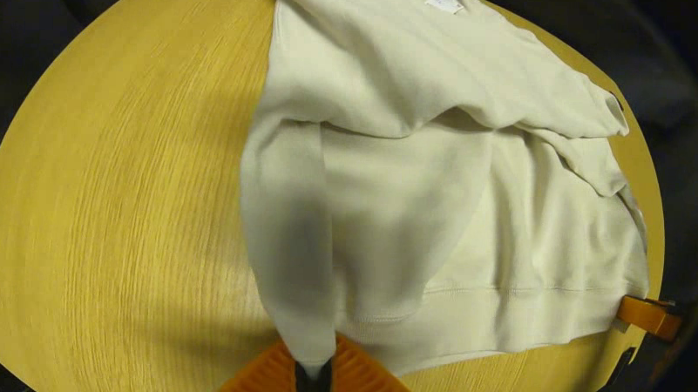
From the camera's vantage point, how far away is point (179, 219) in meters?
0.146

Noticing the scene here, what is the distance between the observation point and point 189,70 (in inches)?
6.78

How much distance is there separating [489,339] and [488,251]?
67 millimetres

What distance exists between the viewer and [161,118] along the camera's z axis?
160mm

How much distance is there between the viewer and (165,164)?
0.501 feet

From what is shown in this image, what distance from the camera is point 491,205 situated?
0.174m

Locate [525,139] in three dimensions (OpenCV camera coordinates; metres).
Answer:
(0.147, -0.056, 0.193)

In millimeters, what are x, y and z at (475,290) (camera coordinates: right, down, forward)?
(82, 65, 155)

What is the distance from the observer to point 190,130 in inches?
6.32

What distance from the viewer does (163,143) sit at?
15.6cm

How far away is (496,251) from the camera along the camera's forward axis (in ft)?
0.542

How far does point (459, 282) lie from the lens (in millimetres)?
156

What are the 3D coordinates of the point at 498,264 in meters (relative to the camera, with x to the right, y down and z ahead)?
(0.101, 0.048, 0.163)
